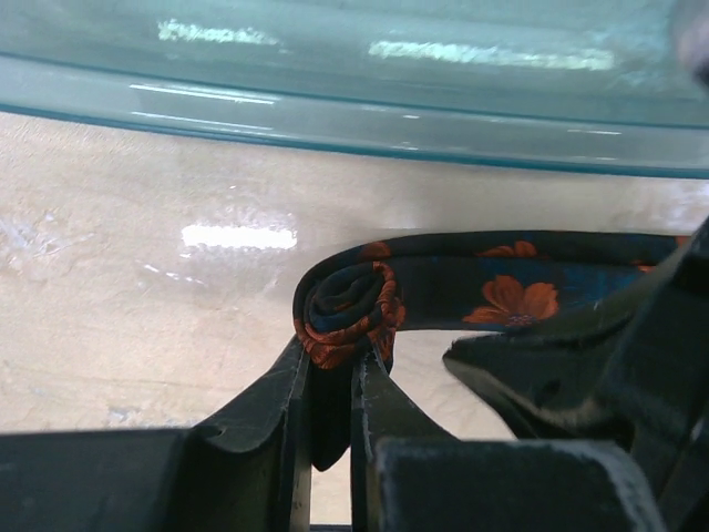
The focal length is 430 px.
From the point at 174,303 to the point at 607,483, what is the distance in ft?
0.682

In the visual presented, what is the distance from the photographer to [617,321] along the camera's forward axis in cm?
10.4

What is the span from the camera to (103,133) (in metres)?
0.181

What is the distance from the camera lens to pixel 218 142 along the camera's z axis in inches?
7.22

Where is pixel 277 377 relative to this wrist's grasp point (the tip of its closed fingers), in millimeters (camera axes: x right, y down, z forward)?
(-11, 0, -50)

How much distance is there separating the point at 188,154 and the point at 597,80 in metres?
0.176

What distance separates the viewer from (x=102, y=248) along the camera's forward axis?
7.78 inches

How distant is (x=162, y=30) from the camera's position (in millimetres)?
168

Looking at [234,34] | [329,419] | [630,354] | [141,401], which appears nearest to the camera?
[630,354]

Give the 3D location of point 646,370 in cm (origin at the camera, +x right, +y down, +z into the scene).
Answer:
(4.3, 1.5, 6.4)

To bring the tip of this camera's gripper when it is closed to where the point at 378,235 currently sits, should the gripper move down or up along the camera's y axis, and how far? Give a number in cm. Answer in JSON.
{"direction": "up", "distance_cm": 4.0}

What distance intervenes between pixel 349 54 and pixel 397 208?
0.067 m

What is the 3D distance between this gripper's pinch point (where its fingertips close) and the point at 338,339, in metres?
0.029

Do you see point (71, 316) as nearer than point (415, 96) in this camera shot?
No

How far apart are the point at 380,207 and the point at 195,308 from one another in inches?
4.01

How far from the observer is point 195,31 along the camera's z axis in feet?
0.554

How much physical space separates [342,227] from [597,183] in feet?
0.385

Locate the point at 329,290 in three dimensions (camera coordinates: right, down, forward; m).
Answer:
(-0.011, 0.007, 0.145)

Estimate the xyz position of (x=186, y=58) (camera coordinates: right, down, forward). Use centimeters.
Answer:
(-7.0, -8.5, 17.2)

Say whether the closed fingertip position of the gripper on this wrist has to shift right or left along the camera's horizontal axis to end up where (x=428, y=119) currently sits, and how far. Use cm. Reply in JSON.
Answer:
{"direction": "right", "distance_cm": 2.6}

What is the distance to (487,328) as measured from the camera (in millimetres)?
208

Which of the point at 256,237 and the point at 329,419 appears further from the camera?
the point at 256,237

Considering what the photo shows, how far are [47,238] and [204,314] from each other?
0.255ft

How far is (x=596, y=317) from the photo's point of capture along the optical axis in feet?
0.376

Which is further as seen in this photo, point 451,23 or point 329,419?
point 451,23

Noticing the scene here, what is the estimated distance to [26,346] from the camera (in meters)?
0.214

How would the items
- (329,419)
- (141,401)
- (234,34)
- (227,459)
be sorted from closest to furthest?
1. (227,459)
2. (329,419)
3. (234,34)
4. (141,401)
